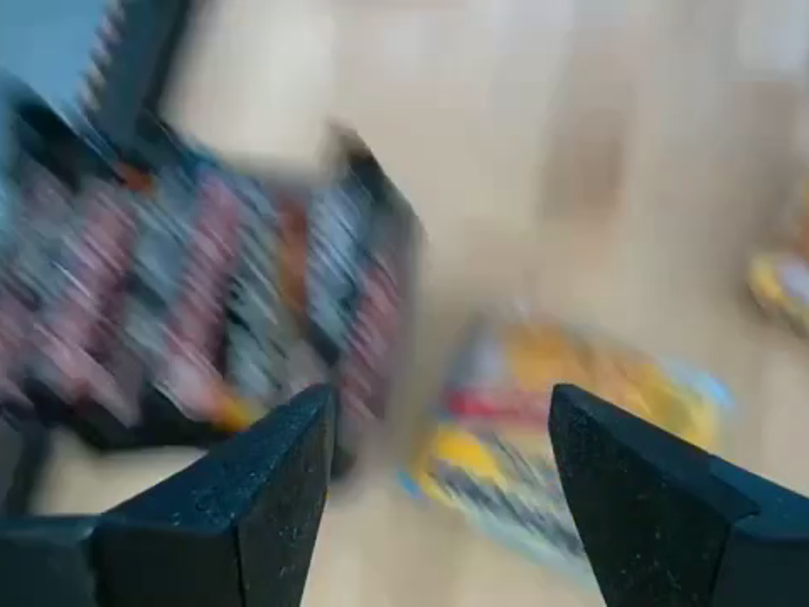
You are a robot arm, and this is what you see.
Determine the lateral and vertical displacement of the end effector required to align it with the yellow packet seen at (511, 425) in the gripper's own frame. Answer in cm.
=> Right 5.0 cm, down 9.1 cm.
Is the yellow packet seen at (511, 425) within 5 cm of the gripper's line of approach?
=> No.
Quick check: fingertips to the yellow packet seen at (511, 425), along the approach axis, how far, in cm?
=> ~13.7 cm.
